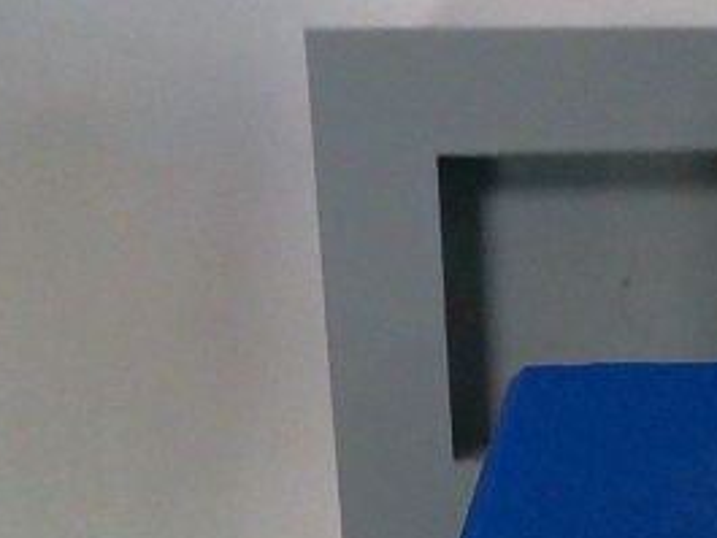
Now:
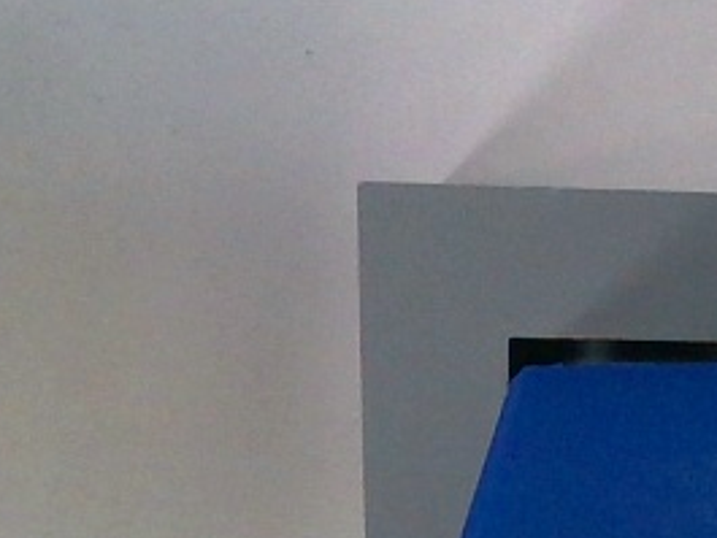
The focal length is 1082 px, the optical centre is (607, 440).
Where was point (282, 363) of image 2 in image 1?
[232, 258]
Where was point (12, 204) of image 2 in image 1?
out of view
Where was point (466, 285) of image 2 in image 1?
[399, 112]
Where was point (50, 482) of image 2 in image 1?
[22, 379]
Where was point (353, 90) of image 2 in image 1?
[281, 10]
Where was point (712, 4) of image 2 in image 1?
out of view
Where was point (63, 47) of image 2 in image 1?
out of view
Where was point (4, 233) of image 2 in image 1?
out of view
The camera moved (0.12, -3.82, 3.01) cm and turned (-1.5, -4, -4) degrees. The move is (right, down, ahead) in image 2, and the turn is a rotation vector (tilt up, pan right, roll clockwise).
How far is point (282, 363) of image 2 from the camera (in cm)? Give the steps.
Match in image 1: (232, 258)
Lens distortion: small
With the camera's turn undone = (232, 258) rotated by (1.5, 4, 4) degrees = (327, 210)
Disparity in y = 210 - 363 = -153 px
Pixels from centre = 210 - 440 = -230 px
Depth = (focal length * move down - pixels from centre * move ahead) / disparity = (1082 * (-3.82) - (-230) * 3.01) / (-153) = (-4133.24 - (-692.3)) / (-153) = -3440.94 / (-153) = 22.5 cm
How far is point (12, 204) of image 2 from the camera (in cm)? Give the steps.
Match in image 1: out of view, so can't triangulate
Estimated depth ≈ 21.4 cm
